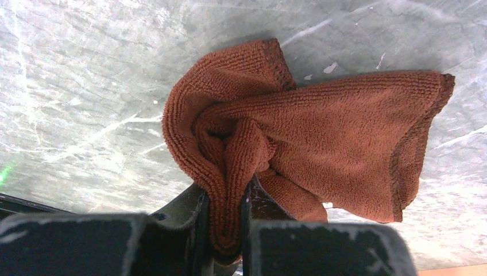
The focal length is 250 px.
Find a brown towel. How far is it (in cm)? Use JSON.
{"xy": [328, 137], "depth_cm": 14.3}
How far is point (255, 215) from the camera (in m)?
0.08
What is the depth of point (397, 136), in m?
0.14
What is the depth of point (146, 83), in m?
0.13
